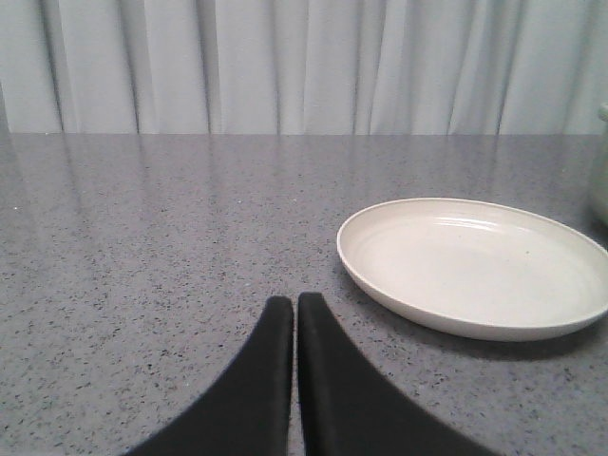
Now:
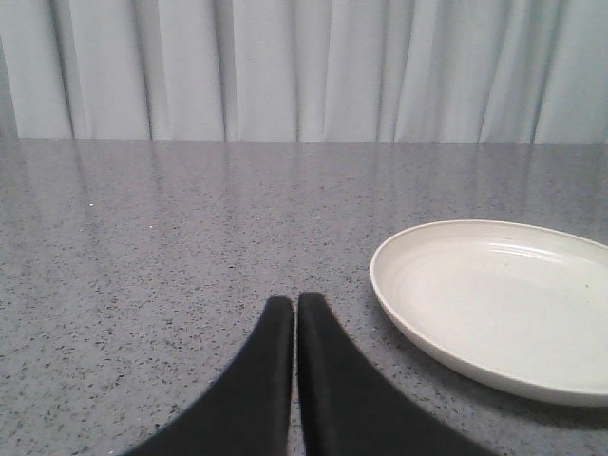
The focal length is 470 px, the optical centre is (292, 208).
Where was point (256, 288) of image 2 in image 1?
[236, 259]
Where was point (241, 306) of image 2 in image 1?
[223, 273]
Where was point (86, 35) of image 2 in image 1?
[75, 34]
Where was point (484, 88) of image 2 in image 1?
[451, 83]
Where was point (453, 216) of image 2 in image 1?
[418, 197]
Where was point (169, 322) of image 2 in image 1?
[159, 288]
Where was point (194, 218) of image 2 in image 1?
[180, 203]
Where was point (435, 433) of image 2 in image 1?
on the gripper
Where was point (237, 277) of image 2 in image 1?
[220, 251]
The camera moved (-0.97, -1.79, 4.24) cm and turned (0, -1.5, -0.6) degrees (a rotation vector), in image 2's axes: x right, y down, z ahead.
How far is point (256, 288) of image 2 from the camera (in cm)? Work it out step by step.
Same point in image 1: (236, 259)
Lens distortion: small
With the camera's turn undone = (236, 259) rotated by (0, 1.5, 0.6) degrees = (248, 258)
Parallax in y = 258 - 288 = -30 px
Pixels from centre = 258 - 208 = 50 px
Depth = (focal length * move down - pixels from centre * move ahead) / parallax = (470 * (-1.79) - 50 * 4.24) / (-30) = (-841.3 - 212) / (-30) = -1053.3 / (-30) = 35.1 cm
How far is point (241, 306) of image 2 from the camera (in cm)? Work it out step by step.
Same point in image 1: (223, 273)
Lens distortion: small
With the camera's turn undone = (223, 273) rotated by (0, 1.5, 0.6) degrees = (235, 272)
Parallax in y = 272 - 306 = -34 px
Pixels from centre = 272 - 208 = 64 px
Depth = (focal length * move down - pixels from centre * move ahead) / parallax = (470 * (-1.79) - 64 * 4.24) / (-34) = (-841.3 - 271.36) / (-34) = -1112.66 / (-34) = 32.7 cm
